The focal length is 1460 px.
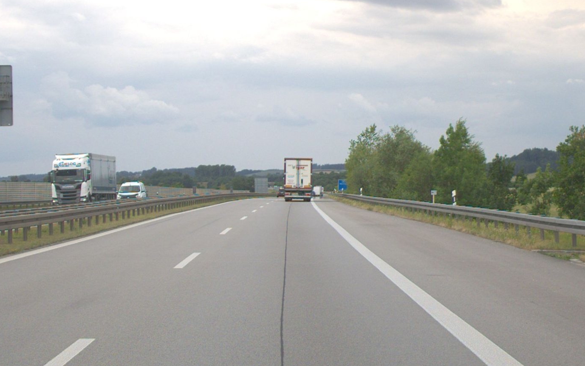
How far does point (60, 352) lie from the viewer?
12.7 m

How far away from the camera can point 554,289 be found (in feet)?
69.0

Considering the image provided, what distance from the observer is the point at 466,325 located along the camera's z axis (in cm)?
1560

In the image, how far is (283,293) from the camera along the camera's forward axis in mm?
19563

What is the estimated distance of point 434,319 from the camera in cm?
1627

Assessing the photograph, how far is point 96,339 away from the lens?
1378 cm

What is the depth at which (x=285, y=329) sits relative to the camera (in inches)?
589

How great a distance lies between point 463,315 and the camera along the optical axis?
55.0ft

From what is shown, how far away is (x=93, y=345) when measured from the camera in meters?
13.3
